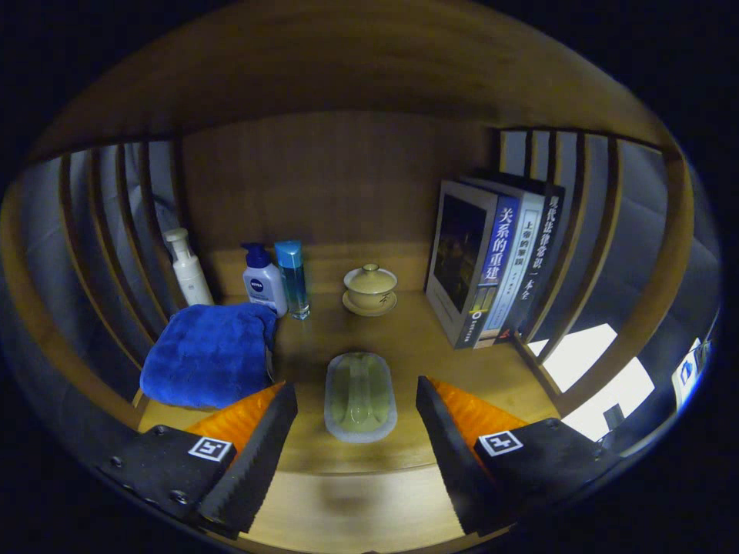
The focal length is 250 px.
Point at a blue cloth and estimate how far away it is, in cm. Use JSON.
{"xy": [206, 358], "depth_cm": 24.7}
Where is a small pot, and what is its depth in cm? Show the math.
Location: (370, 282)
Edge pixels: (343, 281), (392, 292)
Size in pixels = √((392 − 343)² + (292 − 281)²) = 50 px
Actual size ≈ 8.1 cm
Depth = focal length × actual size ÷ size in pixels = 250 × 8.1 ÷ 50 = 40.5 cm
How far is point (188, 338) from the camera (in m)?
0.275
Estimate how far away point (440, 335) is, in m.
0.376
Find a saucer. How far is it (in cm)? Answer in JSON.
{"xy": [353, 308], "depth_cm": 41.4}
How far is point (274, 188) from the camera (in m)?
0.364
